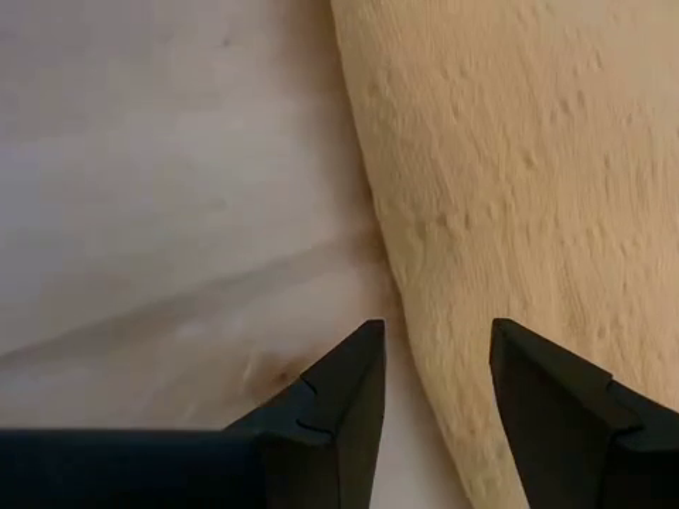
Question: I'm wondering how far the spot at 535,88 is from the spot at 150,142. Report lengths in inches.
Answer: The distance is about 4.5 in.

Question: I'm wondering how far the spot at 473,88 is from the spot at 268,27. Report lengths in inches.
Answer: The distance is about 2.6 in.

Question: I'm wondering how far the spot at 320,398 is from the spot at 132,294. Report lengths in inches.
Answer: The distance is about 3.0 in.

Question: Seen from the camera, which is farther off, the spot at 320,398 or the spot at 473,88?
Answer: That's the spot at 473,88.

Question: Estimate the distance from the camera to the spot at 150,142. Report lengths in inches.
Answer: 5.0 in, roughly.

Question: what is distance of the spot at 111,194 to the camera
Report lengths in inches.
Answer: 4.8 in.

